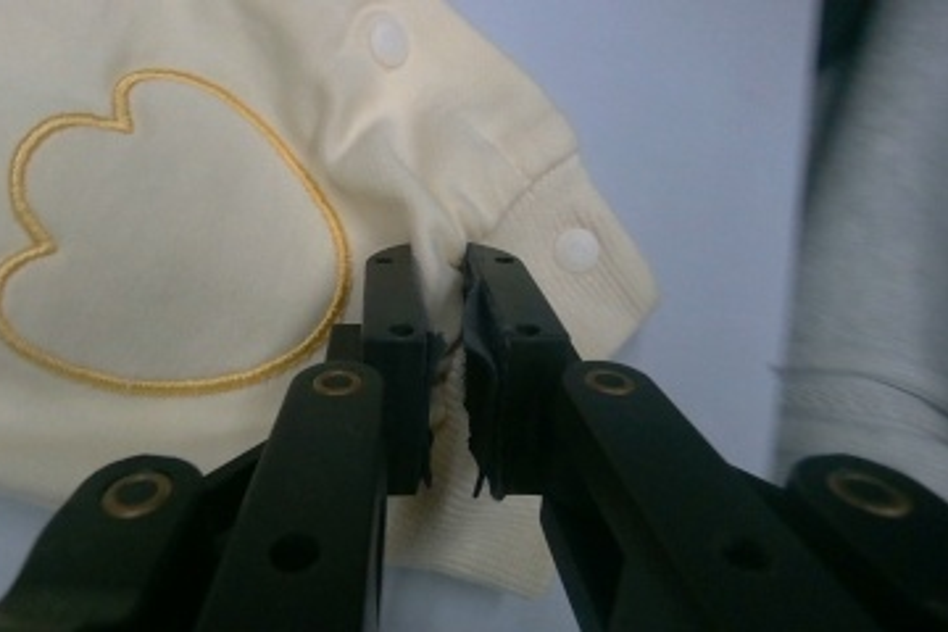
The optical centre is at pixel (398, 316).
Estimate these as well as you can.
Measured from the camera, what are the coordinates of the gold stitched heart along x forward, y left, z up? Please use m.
0.096, 0.033, -0.012
